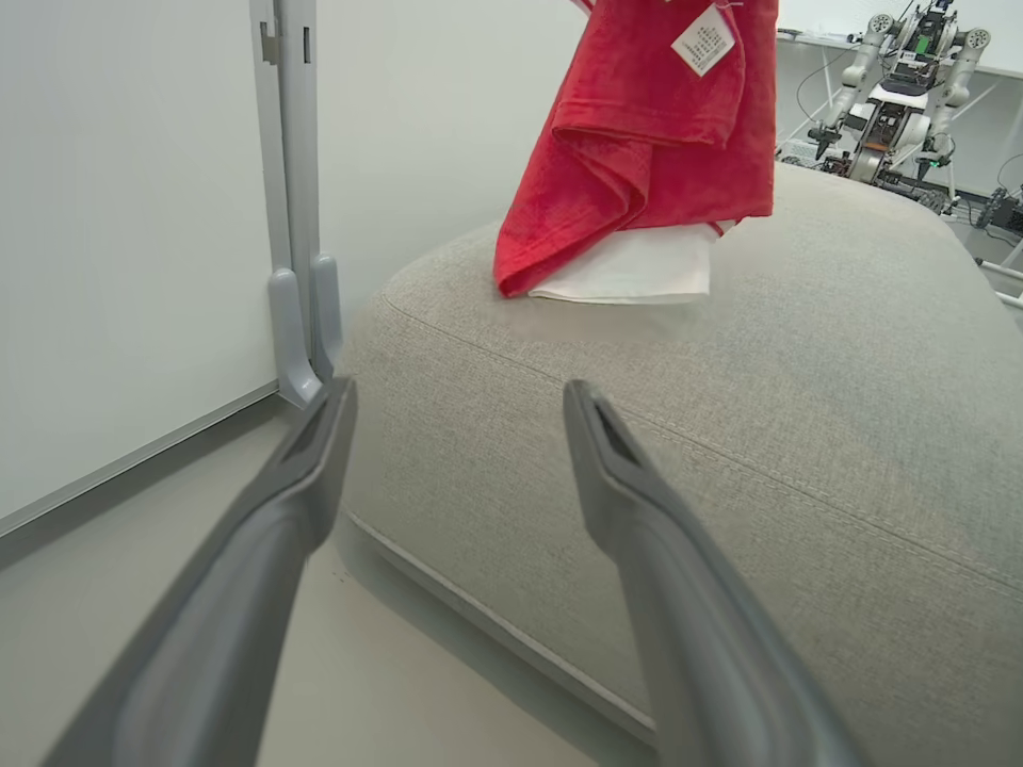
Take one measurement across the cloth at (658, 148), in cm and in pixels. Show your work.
Physical span ≈ 15.8 cm
Edges: (537, 145), (772, 151)
Span in the image = √((772 − 537)² + (151 − 145)²) = 235 px
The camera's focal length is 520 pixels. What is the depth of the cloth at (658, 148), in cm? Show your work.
Distance from the camera = focal length × physical span / span in the image = 520 × 15.8 / 235 = 35.0 cm
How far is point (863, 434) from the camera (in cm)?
29.7
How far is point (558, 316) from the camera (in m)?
0.384
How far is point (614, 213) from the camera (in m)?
0.355
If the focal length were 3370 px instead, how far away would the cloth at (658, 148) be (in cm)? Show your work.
Distance from the camera = focal length × physical span / span in the image = 3370 × 15.8 / 235 = 226.6 cm
